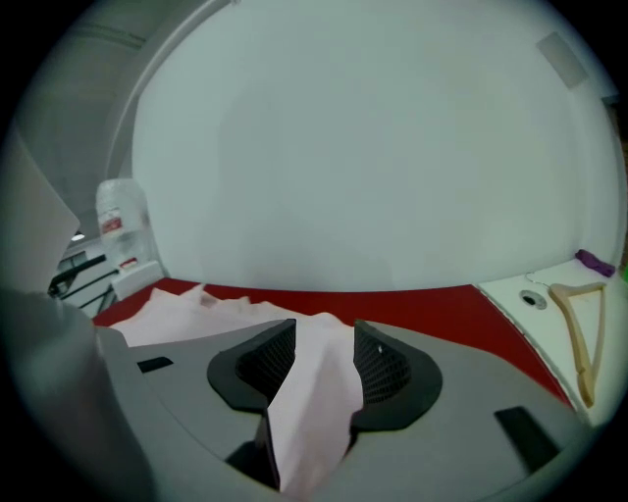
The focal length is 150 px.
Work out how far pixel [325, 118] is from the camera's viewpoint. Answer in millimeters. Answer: approximately 227 mm
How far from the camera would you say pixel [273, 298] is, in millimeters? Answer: approximately 326 mm
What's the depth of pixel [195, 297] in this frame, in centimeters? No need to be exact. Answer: approximately 31 cm
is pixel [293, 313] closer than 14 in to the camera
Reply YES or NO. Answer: YES
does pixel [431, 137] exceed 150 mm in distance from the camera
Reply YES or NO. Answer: YES
